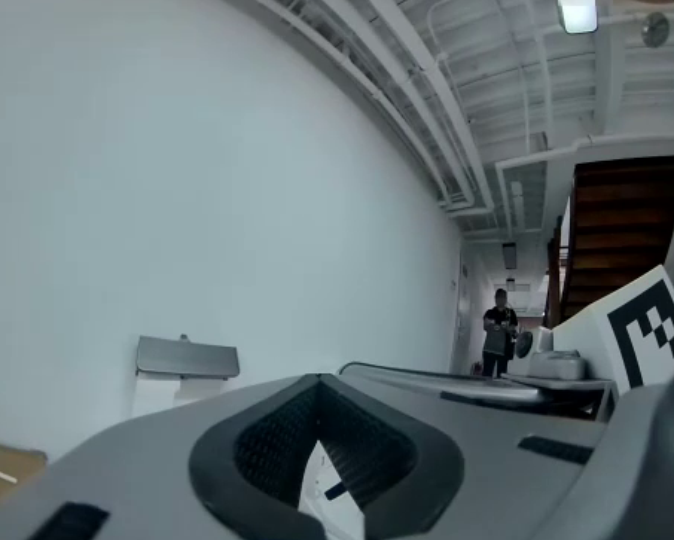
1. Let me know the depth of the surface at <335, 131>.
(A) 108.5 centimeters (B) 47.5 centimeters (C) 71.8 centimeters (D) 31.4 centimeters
(A)
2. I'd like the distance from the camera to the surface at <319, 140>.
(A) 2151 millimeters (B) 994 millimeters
(B)
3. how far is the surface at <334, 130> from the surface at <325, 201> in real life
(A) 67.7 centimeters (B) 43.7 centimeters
(B)
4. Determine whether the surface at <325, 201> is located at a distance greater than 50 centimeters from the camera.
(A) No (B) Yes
(B)
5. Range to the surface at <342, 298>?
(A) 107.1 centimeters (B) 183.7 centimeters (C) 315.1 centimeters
(A)
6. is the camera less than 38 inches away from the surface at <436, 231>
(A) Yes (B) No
(B)
